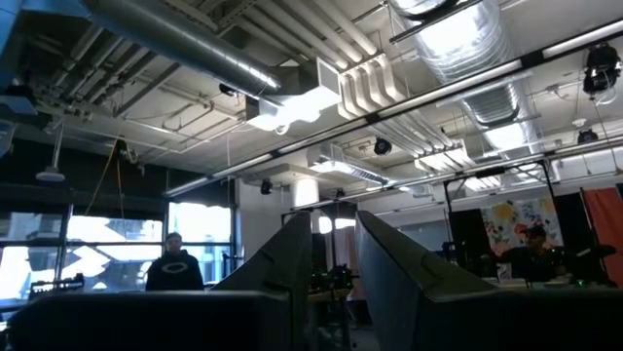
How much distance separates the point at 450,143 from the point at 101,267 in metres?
4.224

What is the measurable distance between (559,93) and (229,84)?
9.641ft

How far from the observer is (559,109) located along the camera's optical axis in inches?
122.27

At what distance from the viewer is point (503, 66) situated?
2.093 meters

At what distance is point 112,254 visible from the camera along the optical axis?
3.739 metres

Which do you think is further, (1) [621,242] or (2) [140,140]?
(2) [140,140]

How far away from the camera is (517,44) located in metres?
2.323

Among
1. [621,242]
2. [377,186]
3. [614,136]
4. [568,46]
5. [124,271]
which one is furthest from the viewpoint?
[377,186]

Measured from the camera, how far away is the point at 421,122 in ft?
9.548

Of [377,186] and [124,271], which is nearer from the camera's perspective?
[124,271]

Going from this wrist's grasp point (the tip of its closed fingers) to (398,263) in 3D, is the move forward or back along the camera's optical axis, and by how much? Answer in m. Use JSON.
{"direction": "back", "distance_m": 0.041}

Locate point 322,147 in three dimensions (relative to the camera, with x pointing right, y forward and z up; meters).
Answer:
(0.136, 3.556, 0.305)

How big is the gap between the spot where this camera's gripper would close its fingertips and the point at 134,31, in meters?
1.843

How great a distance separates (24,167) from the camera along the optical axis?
3.446m

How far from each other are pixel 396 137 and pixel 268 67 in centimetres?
160.5

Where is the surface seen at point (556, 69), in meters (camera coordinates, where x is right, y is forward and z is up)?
(2.063, 2.619, 0.881)

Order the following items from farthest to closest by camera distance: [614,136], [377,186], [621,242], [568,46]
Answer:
1. [377,186]
2. [614,136]
3. [621,242]
4. [568,46]

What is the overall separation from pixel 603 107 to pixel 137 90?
14.433 ft

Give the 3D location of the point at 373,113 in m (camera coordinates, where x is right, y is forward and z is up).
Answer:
(0.520, 2.617, 0.507)

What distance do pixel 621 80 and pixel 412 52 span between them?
1864 mm

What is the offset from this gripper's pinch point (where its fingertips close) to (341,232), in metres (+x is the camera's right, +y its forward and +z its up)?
(0.378, 3.903, -0.712)

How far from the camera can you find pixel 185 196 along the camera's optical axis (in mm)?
4398

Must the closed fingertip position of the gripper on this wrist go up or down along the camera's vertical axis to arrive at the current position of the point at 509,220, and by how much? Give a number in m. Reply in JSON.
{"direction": "down", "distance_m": 0.383}

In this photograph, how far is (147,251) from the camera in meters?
3.964

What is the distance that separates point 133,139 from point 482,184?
13.048 feet

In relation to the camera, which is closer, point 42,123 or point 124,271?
point 42,123

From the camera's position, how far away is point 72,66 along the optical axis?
2.410m
